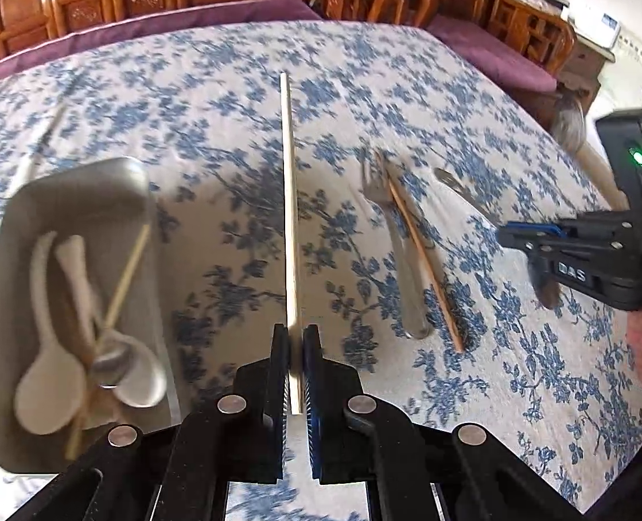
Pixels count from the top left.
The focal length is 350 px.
**Question:** What depth would a depth sensor at the camera report for point (574,243)?
A: 18.3 cm B: 31.5 cm
**Answer:** A: 18.3 cm

**Question:** If I'm looking through this camera, how far away is point (272,275)?
A: 5.8 cm B: 24.6 cm C: 11.9 cm
**Answer:** B: 24.6 cm

**Question:** Is point (496,79) located more distant from the camera compared to point (135,97)?
A: No B: Yes
**Answer:** B: Yes

**Question:** What's the distance from my viewpoint to point (200,81)?
A: 64.7 cm B: 181.8 cm C: 38.6 cm D: 108.5 cm
**Answer:** C: 38.6 cm

**Question:** Please tell me the depth of point (320,394) as seen from the camera.
A: 13.8 cm B: 8.4 cm
**Answer:** B: 8.4 cm

**Question:** Distance of point (444,365) from the lens?
A: 22.5 cm B: 12.1 cm C: 41.6 cm
**Answer:** A: 22.5 cm

**Question:** How much distance lies between point (574,243) and point (496,79), point to point?
A: 195.8 cm B: 90.6 cm C: 423.3 cm
**Answer:** B: 90.6 cm

